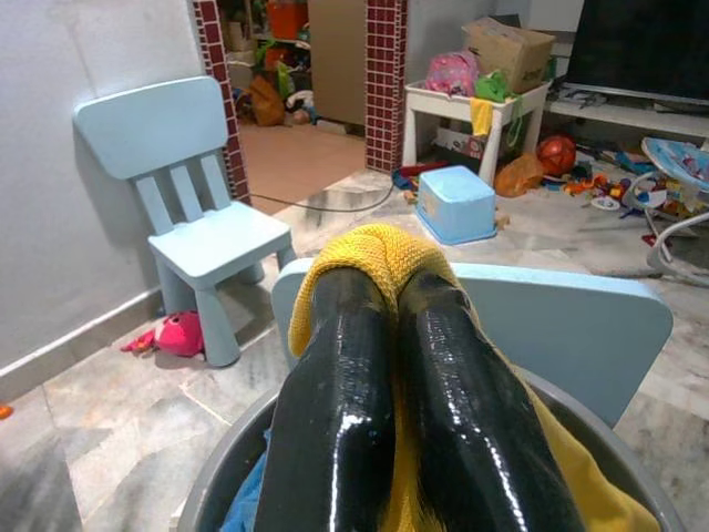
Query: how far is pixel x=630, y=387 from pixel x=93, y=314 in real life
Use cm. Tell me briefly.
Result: roughly 120.5 centimeters
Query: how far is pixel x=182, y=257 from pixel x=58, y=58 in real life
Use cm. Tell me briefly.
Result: roughly 49.0 centimeters
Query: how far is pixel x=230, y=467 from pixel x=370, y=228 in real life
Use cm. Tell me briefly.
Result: roughly 28.5 centimeters
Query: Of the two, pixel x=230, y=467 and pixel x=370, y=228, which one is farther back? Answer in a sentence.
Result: Pixel x=230, y=467 is farther.
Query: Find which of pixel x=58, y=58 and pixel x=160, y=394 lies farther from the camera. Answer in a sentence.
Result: Pixel x=160, y=394 sits farther back.
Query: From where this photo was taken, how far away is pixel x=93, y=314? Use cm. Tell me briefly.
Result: Depth: 117.4 centimeters.
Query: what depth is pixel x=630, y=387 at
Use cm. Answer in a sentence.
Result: It's roughly 43.9 centimeters from the lens.
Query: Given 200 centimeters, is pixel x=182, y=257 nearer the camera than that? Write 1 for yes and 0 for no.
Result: 1
